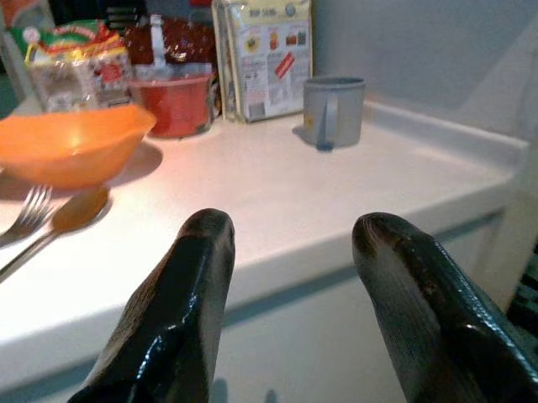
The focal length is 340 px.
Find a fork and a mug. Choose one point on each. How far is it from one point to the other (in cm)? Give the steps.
Fork: pixel (36, 209), depth ≈ 30.9 cm
Mug: pixel (333, 98), depth ≈ 40.3 cm
Difference across the image ≈ 31.6 cm
Depth difference = 40.3 − 30.9 = 9.4 cm
Straight-line distance = √(difference across the image² + depth difference²) = √(31.6² + 9.4²) = 33.0 cm
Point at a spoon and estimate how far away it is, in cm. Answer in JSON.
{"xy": [82, 207], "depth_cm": 29.7}
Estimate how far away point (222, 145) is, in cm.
46.5
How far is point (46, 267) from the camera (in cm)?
24.0
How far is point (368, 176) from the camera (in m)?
0.35
